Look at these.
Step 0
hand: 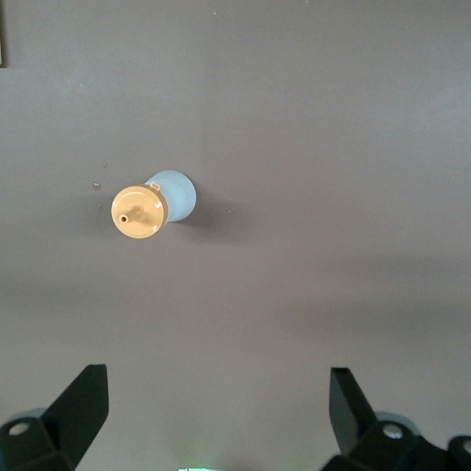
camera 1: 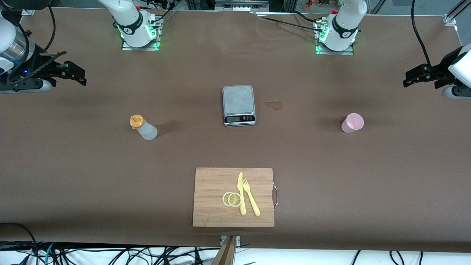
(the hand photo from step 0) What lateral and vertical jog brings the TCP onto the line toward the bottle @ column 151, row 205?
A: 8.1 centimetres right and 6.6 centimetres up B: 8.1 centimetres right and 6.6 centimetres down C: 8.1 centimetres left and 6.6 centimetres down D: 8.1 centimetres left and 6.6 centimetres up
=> D: 8.1 centimetres left and 6.6 centimetres up
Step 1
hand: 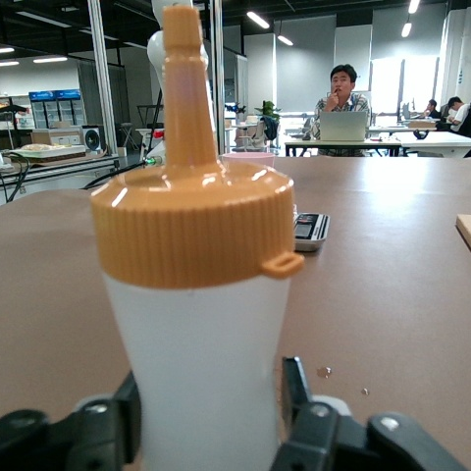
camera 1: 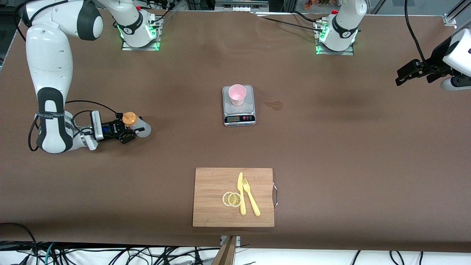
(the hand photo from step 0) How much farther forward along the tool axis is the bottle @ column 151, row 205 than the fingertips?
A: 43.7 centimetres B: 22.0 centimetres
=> B: 22.0 centimetres
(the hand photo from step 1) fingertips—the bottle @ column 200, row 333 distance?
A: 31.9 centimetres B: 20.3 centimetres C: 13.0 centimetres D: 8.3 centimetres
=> D: 8.3 centimetres
